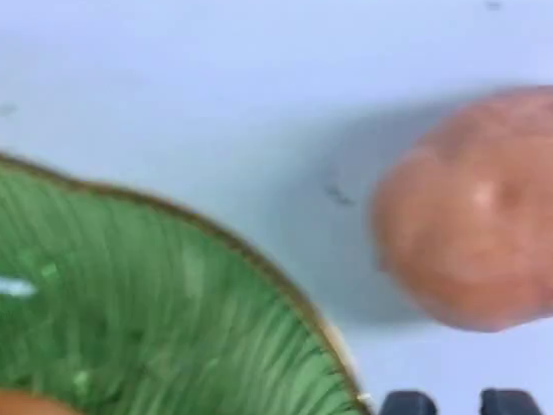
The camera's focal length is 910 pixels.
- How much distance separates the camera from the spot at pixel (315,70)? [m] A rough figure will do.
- Roughly 0.27 metres.
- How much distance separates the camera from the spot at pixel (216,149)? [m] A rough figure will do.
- Roughly 0.27 metres.
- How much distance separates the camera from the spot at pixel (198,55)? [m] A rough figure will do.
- Roughly 0.27 metres.
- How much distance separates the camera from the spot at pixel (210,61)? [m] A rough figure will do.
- Roughly 0.27 metres.
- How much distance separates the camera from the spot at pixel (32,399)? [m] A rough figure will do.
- Roughly 0.26 metres.
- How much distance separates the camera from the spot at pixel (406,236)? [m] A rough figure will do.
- Roughly 0.23 metres.
